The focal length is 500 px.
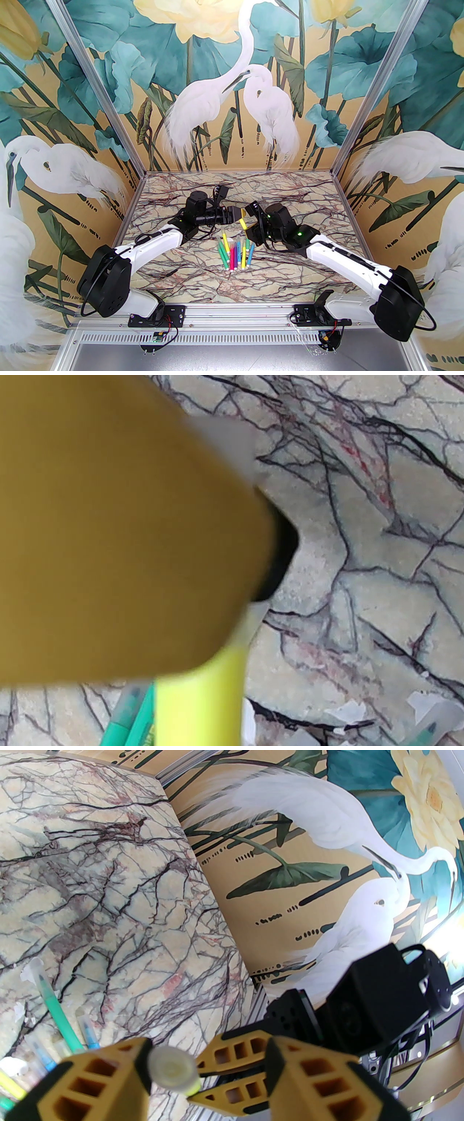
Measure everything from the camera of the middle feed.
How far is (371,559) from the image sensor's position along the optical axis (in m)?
0.305

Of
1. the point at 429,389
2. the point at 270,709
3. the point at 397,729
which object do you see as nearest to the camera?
the point at 397,729

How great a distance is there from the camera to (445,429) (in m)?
0.351

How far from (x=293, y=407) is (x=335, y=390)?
0.042m

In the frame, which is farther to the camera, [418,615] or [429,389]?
[429,389]

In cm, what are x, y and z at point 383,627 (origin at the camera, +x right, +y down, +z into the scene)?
(8.9, 3.8, 28.0)

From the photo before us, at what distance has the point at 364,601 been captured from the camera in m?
0.292

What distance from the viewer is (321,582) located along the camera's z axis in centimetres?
30.4

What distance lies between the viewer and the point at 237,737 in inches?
2.91

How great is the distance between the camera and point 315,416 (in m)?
0.382

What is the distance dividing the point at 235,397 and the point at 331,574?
19.2 centimetres

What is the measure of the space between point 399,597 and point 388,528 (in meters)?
0.050

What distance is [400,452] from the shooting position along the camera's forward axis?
347 millimetres

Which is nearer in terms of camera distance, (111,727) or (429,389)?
(111,727)

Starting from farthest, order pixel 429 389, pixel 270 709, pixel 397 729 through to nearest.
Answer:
pixel 429 389
pixel 270 709
pixel 397 729

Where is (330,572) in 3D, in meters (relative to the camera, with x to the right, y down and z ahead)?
(0.061, 0.007, 0.306)

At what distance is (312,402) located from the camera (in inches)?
15.45

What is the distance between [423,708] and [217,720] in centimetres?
21.7

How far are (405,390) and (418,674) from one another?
24.2cm

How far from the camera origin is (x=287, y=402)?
1.303 feet

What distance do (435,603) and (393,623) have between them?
30 millimetres

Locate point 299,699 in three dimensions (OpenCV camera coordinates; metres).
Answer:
(0.038, 0.076, 0.269)
